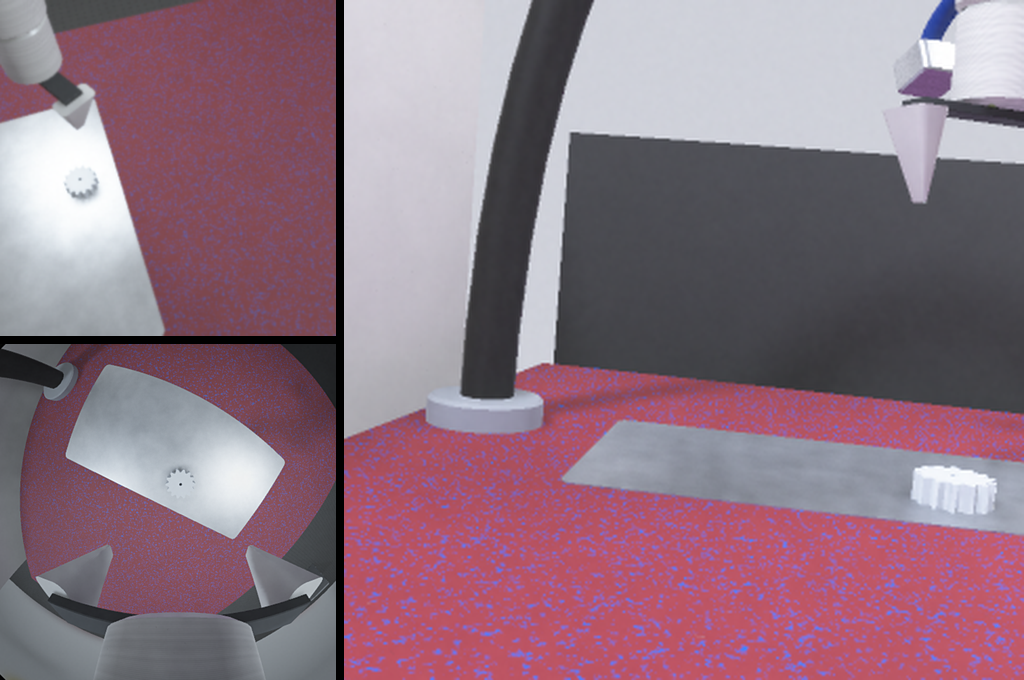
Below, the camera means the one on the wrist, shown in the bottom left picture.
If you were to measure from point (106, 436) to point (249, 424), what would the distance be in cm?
26.1

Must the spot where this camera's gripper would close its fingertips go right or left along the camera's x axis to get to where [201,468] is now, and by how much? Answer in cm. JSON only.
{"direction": "right", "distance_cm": 5.1}

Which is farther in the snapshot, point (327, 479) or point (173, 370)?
point (327, 479)

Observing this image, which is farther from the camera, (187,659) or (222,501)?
(222,501)

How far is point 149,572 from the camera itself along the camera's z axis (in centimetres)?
36.7

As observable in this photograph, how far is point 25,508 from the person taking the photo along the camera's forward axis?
319 millimetres

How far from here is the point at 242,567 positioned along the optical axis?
0.35 meters

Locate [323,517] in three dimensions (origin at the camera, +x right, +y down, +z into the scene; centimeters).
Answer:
(182.0, 6.3, 109.4)

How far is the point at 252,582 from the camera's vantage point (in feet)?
1.24

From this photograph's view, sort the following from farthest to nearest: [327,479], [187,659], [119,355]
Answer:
[327,479], [119,355], [187,659]

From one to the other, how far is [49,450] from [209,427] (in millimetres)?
344

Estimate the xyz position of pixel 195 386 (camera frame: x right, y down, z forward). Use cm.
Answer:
(4.1, -21.8, 19.6)

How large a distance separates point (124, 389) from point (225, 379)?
183 millimetres

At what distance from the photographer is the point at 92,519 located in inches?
12.38

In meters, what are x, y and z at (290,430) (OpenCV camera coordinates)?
(0.248, -0.171, 0.204)

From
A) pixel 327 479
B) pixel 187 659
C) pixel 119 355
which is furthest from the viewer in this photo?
pixel 327 479

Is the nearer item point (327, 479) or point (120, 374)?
point (120, 374)

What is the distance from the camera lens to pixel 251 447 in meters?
0.23

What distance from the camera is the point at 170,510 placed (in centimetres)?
29.5

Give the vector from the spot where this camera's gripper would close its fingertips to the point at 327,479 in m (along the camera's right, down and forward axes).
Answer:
(0.413, -0.117, 0.129)

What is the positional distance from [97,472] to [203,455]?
204mm

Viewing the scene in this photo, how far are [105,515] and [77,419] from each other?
213 mm

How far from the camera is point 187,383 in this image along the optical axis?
0.20 meters

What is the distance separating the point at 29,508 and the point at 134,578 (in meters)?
0.38

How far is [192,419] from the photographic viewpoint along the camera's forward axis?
0.22m

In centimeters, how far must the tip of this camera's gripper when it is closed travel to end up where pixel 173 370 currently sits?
29.1

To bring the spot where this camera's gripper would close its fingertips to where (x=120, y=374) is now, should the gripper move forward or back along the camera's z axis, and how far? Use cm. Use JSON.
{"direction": "forward", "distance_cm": 8.7}
